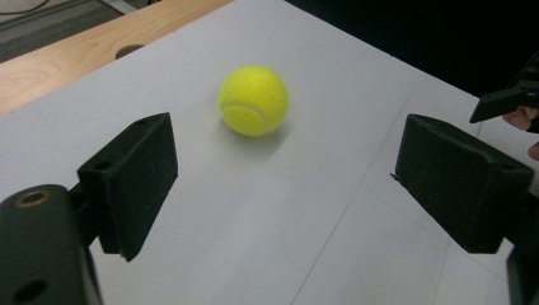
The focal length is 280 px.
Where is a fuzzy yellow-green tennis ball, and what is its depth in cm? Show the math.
Pixel: (253, 93)
Edge pixels: (253, 66), (253, 136)
Apparent size = 136 - 66 = 70 px
Physical size ~ 6.2 cm
Distance from the camera = focal length * physical size / apparent size = 280 * 6.2 / 70 = 24.8 cm
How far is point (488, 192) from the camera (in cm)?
6.6
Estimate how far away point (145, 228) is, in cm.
8.0
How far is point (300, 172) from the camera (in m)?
0.268
